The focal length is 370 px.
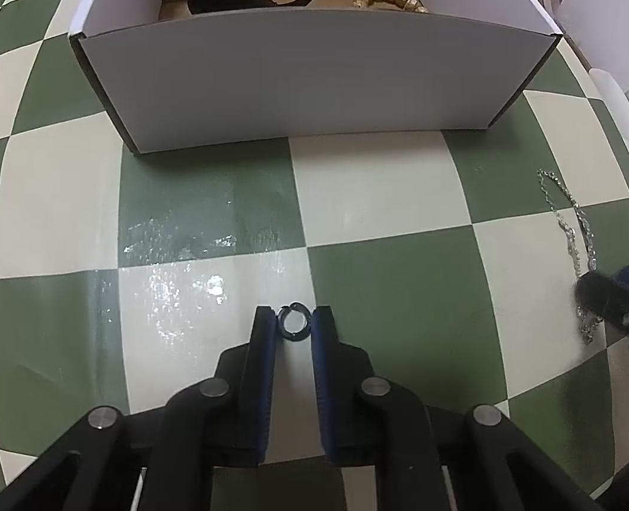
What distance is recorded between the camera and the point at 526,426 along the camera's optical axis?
132mm

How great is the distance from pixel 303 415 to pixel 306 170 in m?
0.10

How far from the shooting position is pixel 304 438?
0.12m

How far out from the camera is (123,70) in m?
0.09

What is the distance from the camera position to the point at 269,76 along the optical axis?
0.11 meters

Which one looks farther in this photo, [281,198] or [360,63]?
[281,198]

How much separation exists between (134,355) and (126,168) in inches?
3.15

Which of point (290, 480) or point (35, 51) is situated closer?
point (290, 480)

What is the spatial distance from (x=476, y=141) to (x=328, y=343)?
0.429ft

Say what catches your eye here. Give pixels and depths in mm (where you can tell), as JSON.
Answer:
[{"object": "green-and-cream checkered table", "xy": [62, 198], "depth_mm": 134}, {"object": "white box", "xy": [305, 79], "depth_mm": 119}, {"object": "small dark ring", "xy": [295, 322]}]

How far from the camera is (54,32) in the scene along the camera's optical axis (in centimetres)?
15.9

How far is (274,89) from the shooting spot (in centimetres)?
12.1

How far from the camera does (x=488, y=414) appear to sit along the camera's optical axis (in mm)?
72

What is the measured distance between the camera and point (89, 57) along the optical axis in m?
0.08

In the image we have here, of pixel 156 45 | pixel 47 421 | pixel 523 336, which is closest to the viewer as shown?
pixel 156 45

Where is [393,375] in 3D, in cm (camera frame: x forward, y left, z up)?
(13.3, -3.0, -4.6)

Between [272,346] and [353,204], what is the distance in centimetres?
7.0

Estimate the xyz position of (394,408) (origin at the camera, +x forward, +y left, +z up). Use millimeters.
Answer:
(75, -18, -34)
